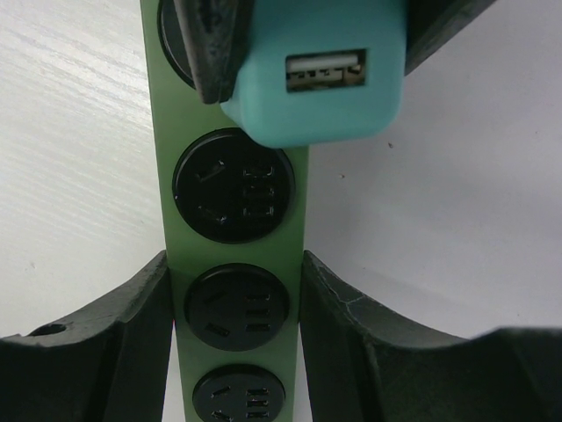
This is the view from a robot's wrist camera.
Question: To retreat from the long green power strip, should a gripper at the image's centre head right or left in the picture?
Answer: Right

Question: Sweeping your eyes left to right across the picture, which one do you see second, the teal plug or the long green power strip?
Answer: The teal plug

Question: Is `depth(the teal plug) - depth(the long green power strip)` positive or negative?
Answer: Negative

